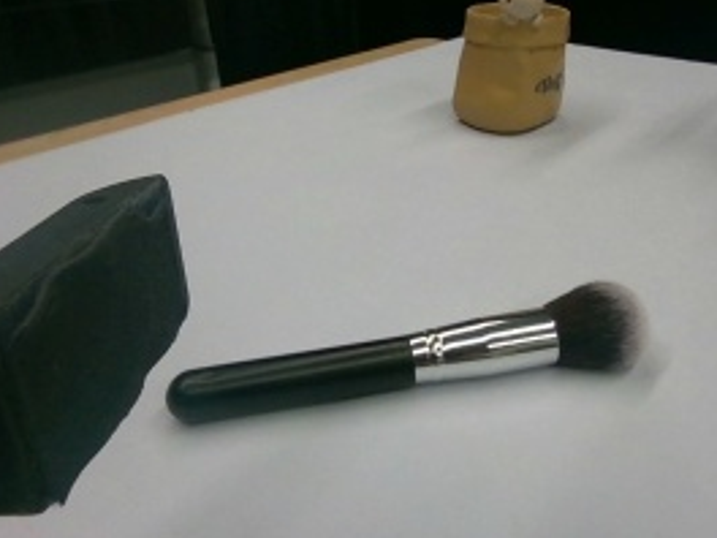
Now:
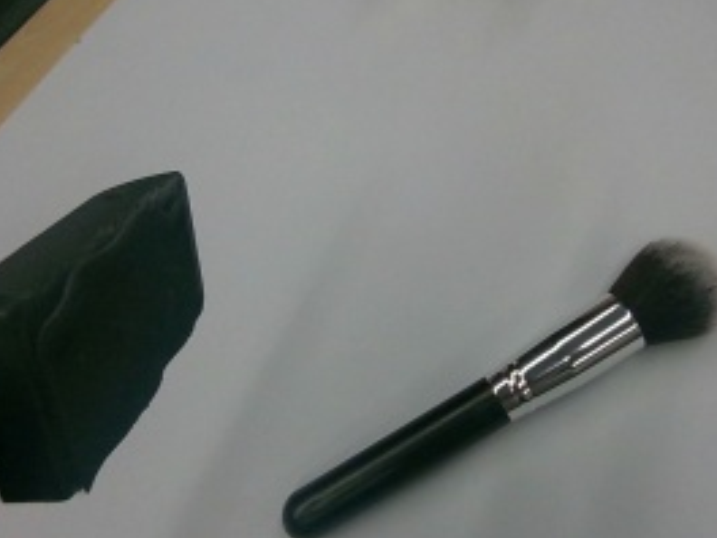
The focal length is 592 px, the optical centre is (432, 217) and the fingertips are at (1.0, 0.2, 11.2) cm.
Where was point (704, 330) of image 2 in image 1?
[618, 368]
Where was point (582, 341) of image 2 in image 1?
[504, 330]
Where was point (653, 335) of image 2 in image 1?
[568, 351]
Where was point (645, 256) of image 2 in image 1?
[585, 288]
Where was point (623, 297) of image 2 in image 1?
[553, 312]
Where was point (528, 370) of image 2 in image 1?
[447, 336]
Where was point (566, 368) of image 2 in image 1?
[482, 347]
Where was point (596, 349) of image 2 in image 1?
[514, 340]
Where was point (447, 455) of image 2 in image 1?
[345, 384]
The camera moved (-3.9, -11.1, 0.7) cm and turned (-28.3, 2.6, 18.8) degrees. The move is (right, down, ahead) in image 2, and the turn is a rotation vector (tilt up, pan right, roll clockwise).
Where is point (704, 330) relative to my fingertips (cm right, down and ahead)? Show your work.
Match in image 1: (618, 368)
Lens distortion: small
Without the rotation = (618, 368) rotated by (28.3, -2.6, -18.8) degrees = (583, 9)
Shift in y = 9 - 330 = -321 px
Pixels from centre = 9 - 217 = -208 px
Depth = (focal length · move down - pixels from centre · move ahead) / shift = (592 · (-11.1) - (-208) · 0.7) / (-321) = (-6571.2 - (-145.6)) / (-321) = -6425.6 / (-321) = 20.0 cm
Right of the camera = (x - centre x) · depth / focal length = (704 - 432) · 20.0 / 592 = 9.2 cm
Down from the camera = (y - centre y) · depth / focal length = (330 - 217) · 20.0 / 592 = 3.8 cm
From the fingertips = (right, down, depth) - fingertips = (9.2, 3.8, 20.0) - (1.0, 0.2, 11.2) = (8.2, 3.6, 8.8) cm
Would closing now pinch that exact spot? no
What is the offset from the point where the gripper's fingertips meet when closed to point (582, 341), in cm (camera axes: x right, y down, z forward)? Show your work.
Match in image 1: (504, 330)
Lens distortion: small
Without the rotation = (504, 330) rotated by (28.3, -2.6, -18.8) degrees = (463, 10)
Shift in y = 10 - 341 = -331 px
Pixels from centre = 10 - 217 = -207 px
Depth = (focal length · move down - pixels from centre · move ahead) / shift = (592 · (-11.1) - (-207) · 0.7) / (-331) = (-6571.2 - (-144.9)) / (-331) = -6426.3 / (-331) = 19.4 cm
Right of the camera = (x - centre x) · depth / focal length = (582 - 432) · 19.4 / 592 = 4.9 cm
Down from the camera = (y - centre y) · depth / focal length = (341 - 217) · 19.4 / 592 = 4.1 cm
From the fingertips = (right, down, depth) - fingertips = (4.9, 4.1, 19.4) - (1.0, 0.2, 11.2) = (3.9, 3.9, 8.2) cm
Would closing now pinch that exact spot? no
